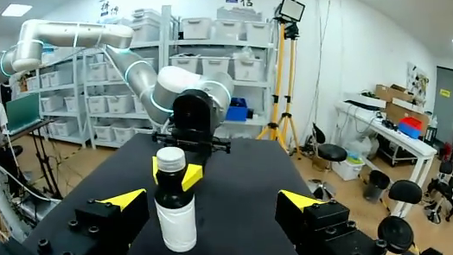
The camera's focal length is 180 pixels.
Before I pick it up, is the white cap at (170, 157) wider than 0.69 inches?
yes
